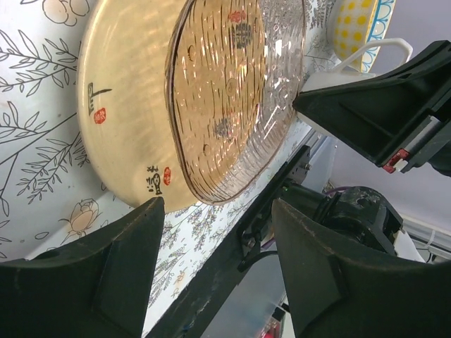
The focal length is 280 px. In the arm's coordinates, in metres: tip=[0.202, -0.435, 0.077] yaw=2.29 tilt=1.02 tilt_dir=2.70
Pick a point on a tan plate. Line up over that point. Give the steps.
Tan plate: pixel (122, 113)
Spot straight below the gripper: (155, 178)
Error right in the image ≈ -0.014 m
Error up in the image ≈ 0.045 m
Image right, in the arm's axes = (cos(yaw), sin(yaw)) = (cos(2.29), sin(2.29)) = (-0.659, 0.752)
Image up, in the arm's axes = (-sin(yaw), cos(yaw)) = (-0.752, -0.659)
Move = error right × image right + error up × image up = -0.014 × (-0.659, 0.752) + 0.045 × (-0.752, -0.659) = (-0.025, -0.040) m
New position = tip + move = (0.202, -0.435) + (-0.025, -0.040) = (0.177, -0.475) m
Distance to move = √((-0.025)² + (-0.040)²) = 0.047 m
Lined up to begin with (within 0.02 m)? 0.047 ≥ 0.02, so no
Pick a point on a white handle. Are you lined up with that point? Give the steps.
White handle: pixel (397, 41)
Spot straight below the gripper: (155, 178)
Error right in the image ≈ 0.249 m
Error up in the image ≈ 0.065 m
Image right, in the arm's axes = (cos(yaw), sin(yaw)) = (cos(2.29), sin(2.29)) = (-0.659, 0.752)
Image up, in the arm's axes = (-sin(yaw), cos(yaw)) = (-0.752, -0.659)
Move = error right × image right + error up × image up = 0.249 × (-0.659, 0.752) + 0.065 × (-0.752, -0.659) = (-0.213, 0.144) m
New position = tip + move = (0.202, -0.435) + (-0.213, 0.144) = (-0.011, -0.291) m
Distance to move = √((-0.213)² + 0.144²) = 0.257 m
Lined up (within 0.02 m)? 0.257 ≥ 0.02, so no
